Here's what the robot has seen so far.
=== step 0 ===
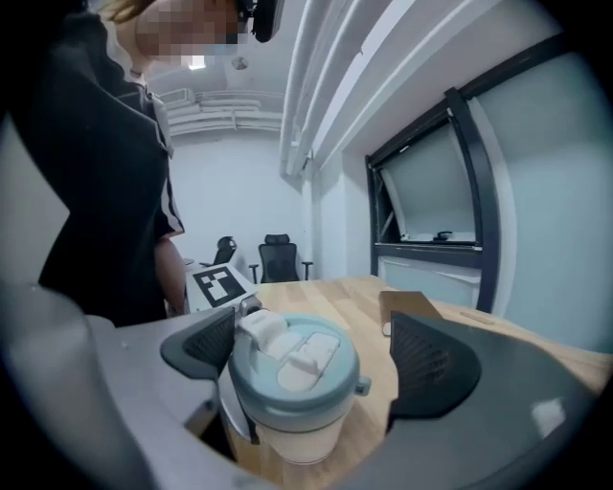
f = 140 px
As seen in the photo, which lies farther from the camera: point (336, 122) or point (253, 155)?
point (253, 155)
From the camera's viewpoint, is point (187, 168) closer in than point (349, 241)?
nope
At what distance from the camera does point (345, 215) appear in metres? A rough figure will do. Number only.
1.2
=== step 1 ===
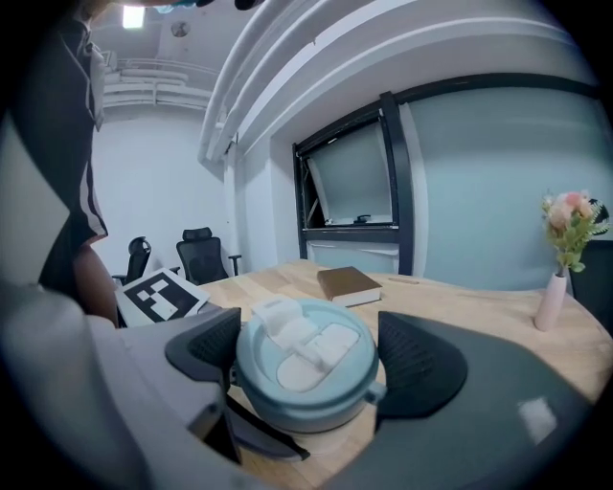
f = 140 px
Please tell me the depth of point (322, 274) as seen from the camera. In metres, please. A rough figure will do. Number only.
0.6
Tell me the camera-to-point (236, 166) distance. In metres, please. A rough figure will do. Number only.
1.5
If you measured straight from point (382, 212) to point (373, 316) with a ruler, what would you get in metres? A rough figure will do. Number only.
0.9
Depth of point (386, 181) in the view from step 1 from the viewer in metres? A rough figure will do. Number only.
1.0
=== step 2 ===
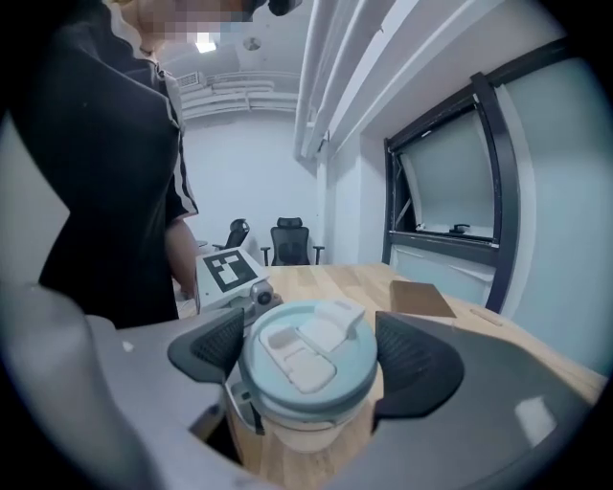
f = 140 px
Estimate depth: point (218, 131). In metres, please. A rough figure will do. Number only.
1.8
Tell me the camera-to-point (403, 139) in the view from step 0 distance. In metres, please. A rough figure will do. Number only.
0.8
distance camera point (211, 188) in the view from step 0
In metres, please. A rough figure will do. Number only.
1.9
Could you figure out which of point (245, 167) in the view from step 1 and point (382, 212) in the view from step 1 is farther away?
point (245, 167) in the view from step 1
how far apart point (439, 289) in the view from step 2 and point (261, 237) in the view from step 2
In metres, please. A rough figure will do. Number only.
2.1
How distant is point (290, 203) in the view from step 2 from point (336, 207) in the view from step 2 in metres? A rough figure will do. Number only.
0.7
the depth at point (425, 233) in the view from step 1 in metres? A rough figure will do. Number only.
0.7
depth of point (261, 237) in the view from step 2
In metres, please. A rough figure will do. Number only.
2.1
